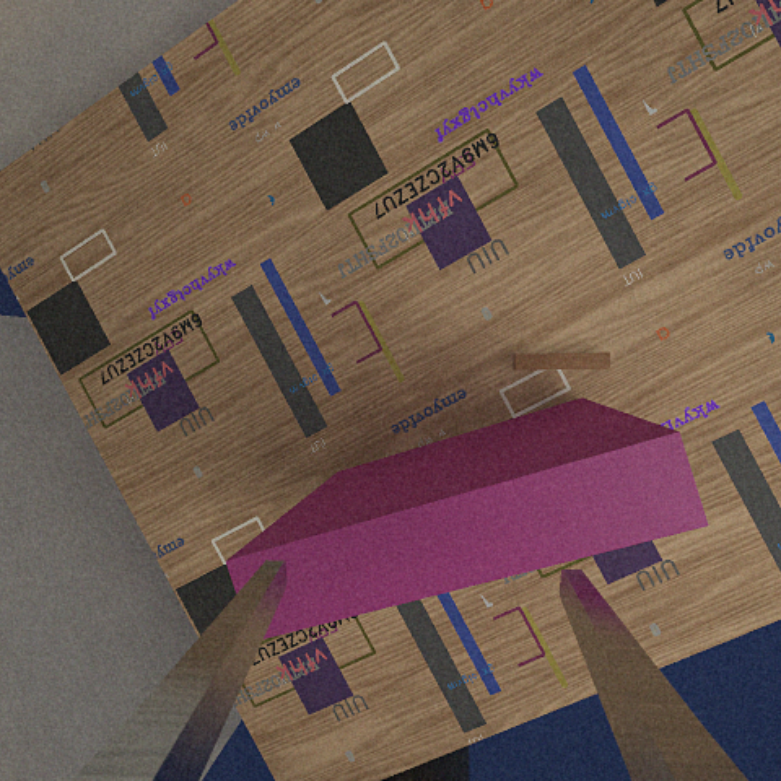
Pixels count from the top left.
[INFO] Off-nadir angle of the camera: 12°
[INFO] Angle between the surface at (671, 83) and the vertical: 90°
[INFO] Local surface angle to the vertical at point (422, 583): 90°
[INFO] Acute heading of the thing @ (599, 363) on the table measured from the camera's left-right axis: 1°
